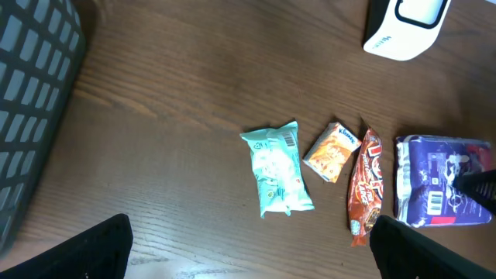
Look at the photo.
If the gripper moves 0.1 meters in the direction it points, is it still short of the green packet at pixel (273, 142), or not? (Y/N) Y
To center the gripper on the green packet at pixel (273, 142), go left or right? Right
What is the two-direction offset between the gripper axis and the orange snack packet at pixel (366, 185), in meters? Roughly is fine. Right 0.17 meters / down 0.15 meters
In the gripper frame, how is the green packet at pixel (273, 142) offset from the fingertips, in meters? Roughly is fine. Right 0.03 meters / down 0.08 meters / forward 0.23 meters
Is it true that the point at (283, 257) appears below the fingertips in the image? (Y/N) Y
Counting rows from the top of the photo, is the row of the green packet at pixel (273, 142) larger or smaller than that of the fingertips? Smaller
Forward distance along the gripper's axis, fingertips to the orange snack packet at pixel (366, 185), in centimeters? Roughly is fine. 23 centimeters
